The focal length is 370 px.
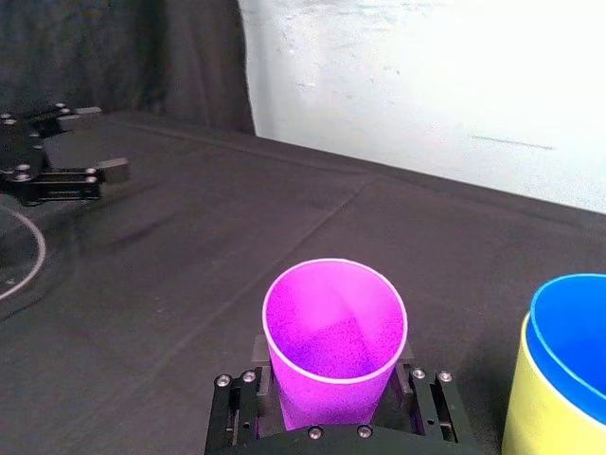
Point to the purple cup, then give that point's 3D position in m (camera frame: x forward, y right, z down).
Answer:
[333, 341], at (0.188, 0.014, 0.055)

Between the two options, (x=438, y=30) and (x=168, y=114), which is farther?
(x=168, y=114)

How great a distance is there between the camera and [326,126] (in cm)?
81.5

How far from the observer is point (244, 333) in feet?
0.840

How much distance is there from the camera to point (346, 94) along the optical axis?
29.27 inches

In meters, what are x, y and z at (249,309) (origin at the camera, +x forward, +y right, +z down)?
(0.274, -0.042, 0.056)

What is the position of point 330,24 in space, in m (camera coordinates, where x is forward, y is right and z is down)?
(0.688, 0.045, -0.389)

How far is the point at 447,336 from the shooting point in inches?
9.52

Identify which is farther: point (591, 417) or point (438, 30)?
point (438, 30)

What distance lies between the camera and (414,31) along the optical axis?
1.982 feet

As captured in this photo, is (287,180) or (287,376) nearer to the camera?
(287,376)

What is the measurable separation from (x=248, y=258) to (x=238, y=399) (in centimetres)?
18.1

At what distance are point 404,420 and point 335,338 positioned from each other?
0.196 ft

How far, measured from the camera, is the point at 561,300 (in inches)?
5.94

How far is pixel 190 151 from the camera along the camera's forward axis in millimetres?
541

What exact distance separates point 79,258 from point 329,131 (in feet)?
1.948

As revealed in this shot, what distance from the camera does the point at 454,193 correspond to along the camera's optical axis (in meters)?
0.387

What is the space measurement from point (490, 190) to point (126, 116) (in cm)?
65.7
